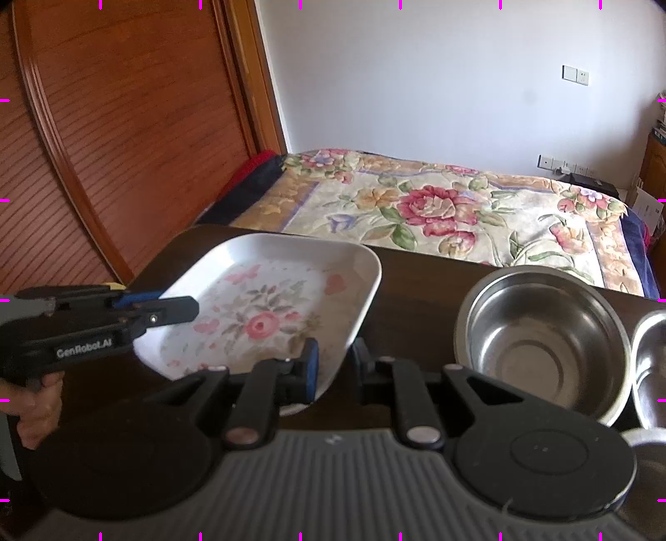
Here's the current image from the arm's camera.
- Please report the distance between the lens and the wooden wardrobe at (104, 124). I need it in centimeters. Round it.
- 53cm
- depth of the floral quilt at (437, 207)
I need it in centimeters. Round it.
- 90cm
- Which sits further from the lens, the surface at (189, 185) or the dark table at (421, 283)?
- the surface at (189, 185)
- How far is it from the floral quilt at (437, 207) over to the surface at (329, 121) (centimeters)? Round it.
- 126cm
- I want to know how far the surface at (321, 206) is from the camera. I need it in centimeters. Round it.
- 95cm
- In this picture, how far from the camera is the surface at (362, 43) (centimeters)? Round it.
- 138cm
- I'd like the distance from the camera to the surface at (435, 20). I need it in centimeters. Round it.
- 113cm
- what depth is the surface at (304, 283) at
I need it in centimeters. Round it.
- 18cm
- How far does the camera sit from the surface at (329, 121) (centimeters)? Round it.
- 183cm
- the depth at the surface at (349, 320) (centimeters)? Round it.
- 16cm
